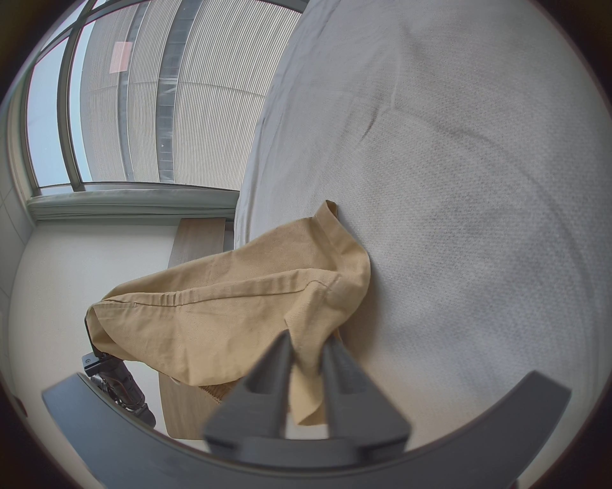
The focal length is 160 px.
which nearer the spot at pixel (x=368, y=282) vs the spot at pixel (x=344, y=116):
The spot at pixel (x=368, y=282)
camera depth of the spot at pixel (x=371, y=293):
10.4 centimetres
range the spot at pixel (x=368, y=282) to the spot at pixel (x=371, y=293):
1.3 centimetres
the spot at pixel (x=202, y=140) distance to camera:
89.9 centimetres
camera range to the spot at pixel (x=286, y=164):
26.6 centimetres
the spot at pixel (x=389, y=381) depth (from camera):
8.1 centimetres
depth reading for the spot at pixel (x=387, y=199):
9.4 centimetres
